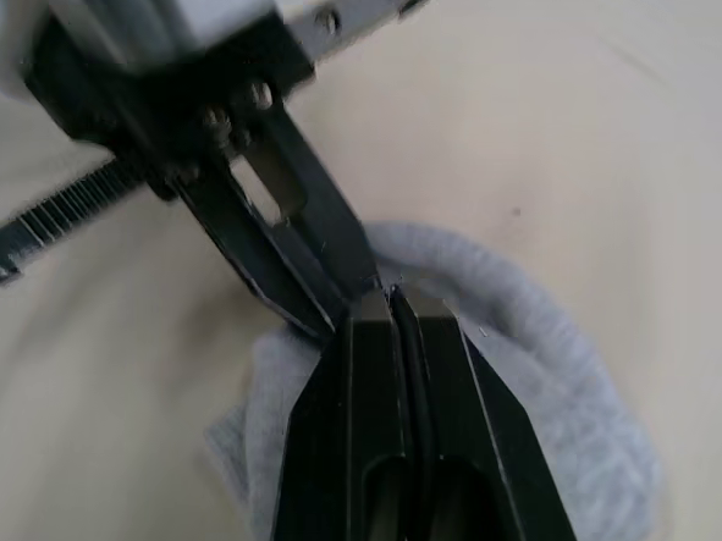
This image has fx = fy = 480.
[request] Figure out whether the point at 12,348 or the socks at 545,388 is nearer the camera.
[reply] the socks at 545,388
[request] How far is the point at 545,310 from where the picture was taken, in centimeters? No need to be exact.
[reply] Roughly 12 centimeters.
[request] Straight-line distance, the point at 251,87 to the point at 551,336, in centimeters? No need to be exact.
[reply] I get 9 centimeters.
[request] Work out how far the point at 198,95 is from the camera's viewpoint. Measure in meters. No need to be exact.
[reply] Approximately 0.10 meters.
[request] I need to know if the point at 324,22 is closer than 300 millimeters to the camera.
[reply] Yes
